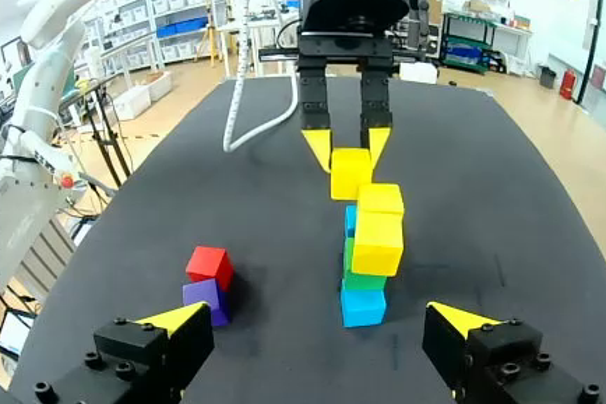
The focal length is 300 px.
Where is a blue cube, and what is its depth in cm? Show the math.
Pixel: (362, 305)
Endpoints: (342, 305), (386, 305)
Apparent size = 386 − 342 = 44 px
Physical size ≈ 3.2 cm
Depth = focal length × physical size / apparent size = 300 × 3.2 / 44 = 21.8 cm
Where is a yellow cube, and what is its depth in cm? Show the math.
Pixel: (352, 164)
Endpoints: (351, 148), (351, 199)
Apparent size = 199 − 148 = 51 px
Physical size ≈ 4.0 cm
Depth = focal length × physical size / apparent size = 300 × 4.0 / 51 = 23.5 cm
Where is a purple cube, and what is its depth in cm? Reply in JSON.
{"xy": [203, 291], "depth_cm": 21.4}
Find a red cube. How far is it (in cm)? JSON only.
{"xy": [210, 263], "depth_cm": 23.6}
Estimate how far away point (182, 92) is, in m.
2.781
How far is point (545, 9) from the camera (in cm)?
296.3
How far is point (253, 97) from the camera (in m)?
0.581
